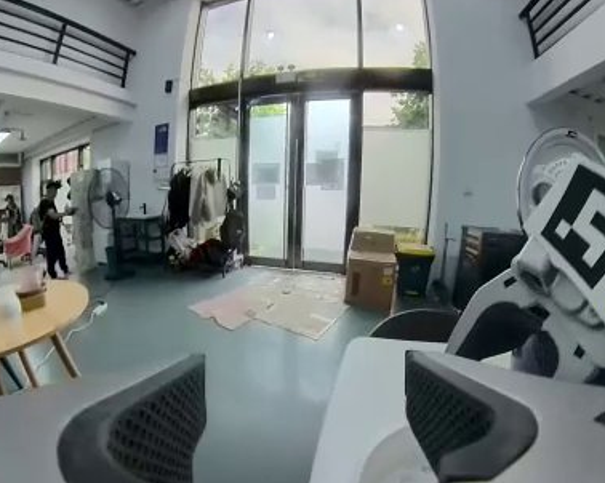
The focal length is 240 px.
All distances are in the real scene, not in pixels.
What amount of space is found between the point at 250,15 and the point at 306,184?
11.312 feet

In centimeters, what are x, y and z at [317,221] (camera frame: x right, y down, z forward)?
(23.8, -31.5, 380.4)

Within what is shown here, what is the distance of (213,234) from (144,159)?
84.66 inches

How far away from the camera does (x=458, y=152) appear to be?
112.23 inches

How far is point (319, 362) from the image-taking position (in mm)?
1699

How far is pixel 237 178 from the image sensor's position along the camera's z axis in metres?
3.922

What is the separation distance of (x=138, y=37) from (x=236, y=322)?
239.32 inches

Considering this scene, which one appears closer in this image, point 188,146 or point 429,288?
point 429,288

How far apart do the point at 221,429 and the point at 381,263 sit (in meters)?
2.155

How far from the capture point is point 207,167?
3462 millimetres

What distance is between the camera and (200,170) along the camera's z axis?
3408 mm

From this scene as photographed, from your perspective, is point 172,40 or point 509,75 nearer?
point 509,75

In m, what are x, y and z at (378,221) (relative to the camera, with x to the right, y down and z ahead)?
(1.143, -0.302, 3.554)

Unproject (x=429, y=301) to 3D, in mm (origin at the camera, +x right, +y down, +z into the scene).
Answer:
(1577, 755, 2771)

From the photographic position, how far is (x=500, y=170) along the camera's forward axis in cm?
271.4

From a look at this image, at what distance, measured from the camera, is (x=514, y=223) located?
108.57 inches

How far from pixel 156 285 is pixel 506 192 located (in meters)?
5.047

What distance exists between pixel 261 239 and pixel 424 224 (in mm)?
2603

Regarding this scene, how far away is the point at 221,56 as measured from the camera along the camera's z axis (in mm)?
3756

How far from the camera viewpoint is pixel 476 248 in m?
2.189
